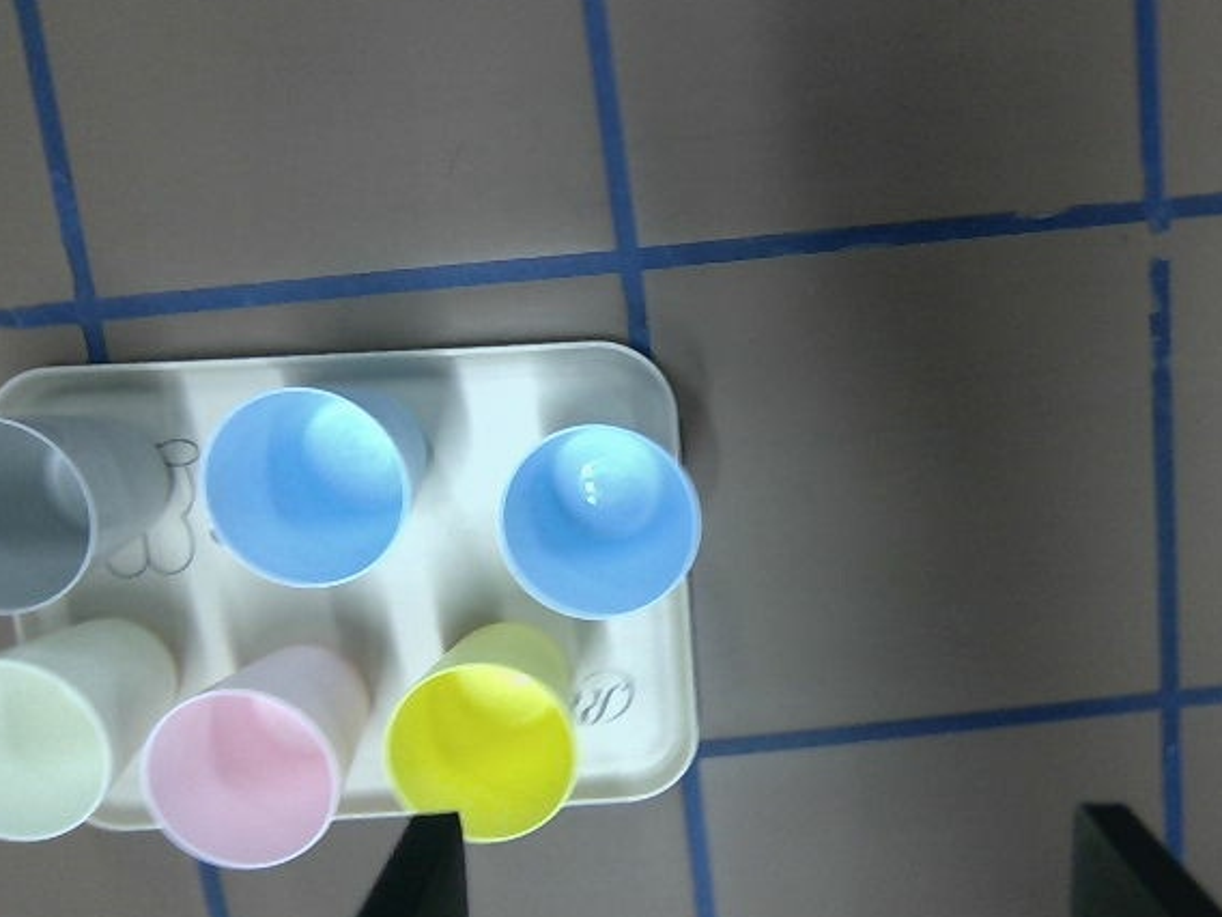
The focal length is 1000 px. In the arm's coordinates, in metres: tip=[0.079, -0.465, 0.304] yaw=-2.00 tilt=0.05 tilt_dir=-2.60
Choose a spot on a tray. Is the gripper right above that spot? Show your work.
Tray: pixel (487, 403)
Spot straight below the gripper: (700, 542)
Gap right in the picture ≈ -0.091 m
Gap up in the picture ≈ 0.048 m
Picture right, in the arm's axes = (cos(yaw), sin(yaw)) = (cos(-2.00), sin(-2.00)) = (-0.416, -0.909)
Picture up, in the arm's axes = (-sin(yaw), cos(yaw)) = (0.909, -0.416)
Move = gap right × picture right + gap up × picture up = -0.091 × (-0.416, -0.909) + 0.048 × (0.909, -0.416) = (0.081, 0.063) m
New position = tip + move = (0.079, -0.465) + (0.081, 0.063) = (0.160, -0.402) m
Length of the move = √(0.081² + 0.063²) = 0.103 m
Lined up (within 0.02 m)? 0.103 ≥ 0.02, so no
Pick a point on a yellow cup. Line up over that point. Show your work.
Yellow cup: pixel (480, 748)
Spot straight below the gripper: (700, 542)
Gap right in the picture ≈ -0.096 m
Gap up in the picture ≈ -0.101 m
Picture right, in the arm's axes = (cos(yaw), sin(yaw)) = (cos(-2.00), sin(-2.00)) = (-0.416, -0.909)
Picture up, in the arm's axes = (-sin(yaw), cos(yaw)) = (0.909, -0.416)
Move = gap right × picture right + gap up × picture up = -0.096 × (-0.416, -0.909) + (-0.101) × (0.909, -0.416) = (-0.052, 0.129) m
New position = tip + move = (0.079, -0.465) + (-0.052, 0.129) = (0.027, -0.336) m
Length of the move = √((-0.052)² + 0.129²) = 0.139 m
Lined up before the move (within 0.02 m)? 0.139 ≥ 0.02, so no
